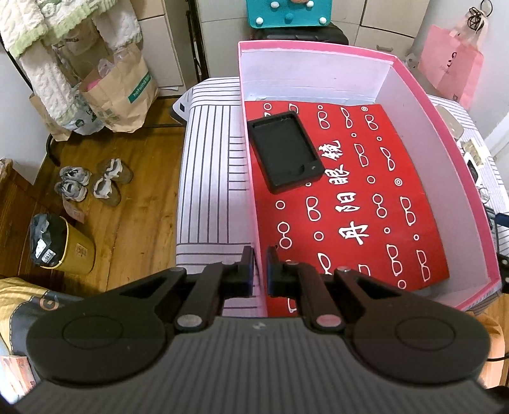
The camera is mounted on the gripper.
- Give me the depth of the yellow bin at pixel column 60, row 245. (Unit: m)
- The camera is separated from the yellow bin at pixel column 60, row 245 by 0.623 metres.
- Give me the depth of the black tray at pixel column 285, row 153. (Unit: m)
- The camera is separated from the black tray at pixel column 285, row 153 by 0.257 metres.
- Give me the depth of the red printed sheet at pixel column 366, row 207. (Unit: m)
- The camera is separated from the red printed sheet at pixel column 366, row 207 by 0.230 metres.
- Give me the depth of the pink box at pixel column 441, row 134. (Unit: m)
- The camera is separated from the pink box at pixel column 441, row 134 by 0.189 metres.
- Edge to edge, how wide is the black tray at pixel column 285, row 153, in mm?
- The true width of the black tray at pixel column 285, row 153 is 63 millimetres.
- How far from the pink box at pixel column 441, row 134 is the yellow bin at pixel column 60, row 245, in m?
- The pink box at pixel column 441, row 134 lies at a distance from the yellow bin at pixel column 60, row 245 of about 1.026 metres.
